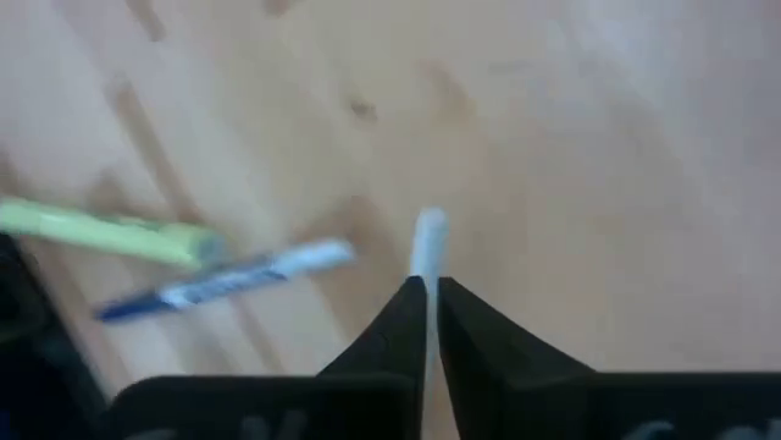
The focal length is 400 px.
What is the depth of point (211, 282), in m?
0.173
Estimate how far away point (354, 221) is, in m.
0.157
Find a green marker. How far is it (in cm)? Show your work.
Pixel: (186, 245)
Edge pixels: (109, 250), (115, 217)
Span in the image = sqrt((115 - 109)^2 + (250 - 217)^2) = 34 px
Real span: about 1.5 cm
Distance from the camera = focal length * real span / span in the image = 400 * 1.5 / 34 = 17.6 cm
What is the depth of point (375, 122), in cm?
15.0
